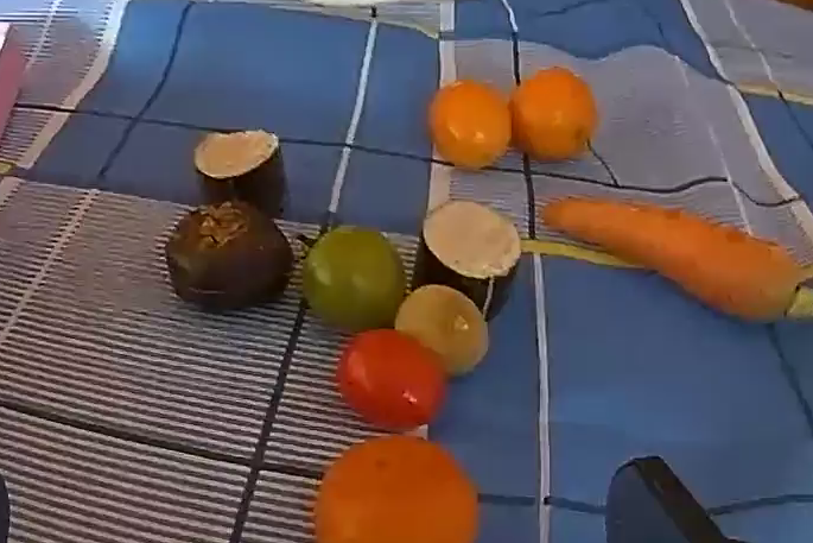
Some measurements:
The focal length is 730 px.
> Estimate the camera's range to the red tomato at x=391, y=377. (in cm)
19.7
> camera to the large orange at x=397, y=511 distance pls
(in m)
0.154
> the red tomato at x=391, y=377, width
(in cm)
3.2
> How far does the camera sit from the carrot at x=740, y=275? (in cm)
22.3
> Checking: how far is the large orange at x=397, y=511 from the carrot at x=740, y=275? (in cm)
15.7
